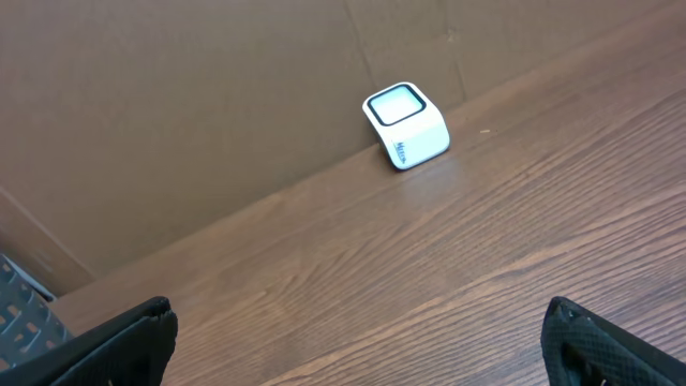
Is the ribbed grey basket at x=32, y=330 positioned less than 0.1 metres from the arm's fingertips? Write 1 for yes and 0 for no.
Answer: 0
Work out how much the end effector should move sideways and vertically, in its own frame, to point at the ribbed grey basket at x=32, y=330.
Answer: 0.257 metres to the left, then 0.154 metres down
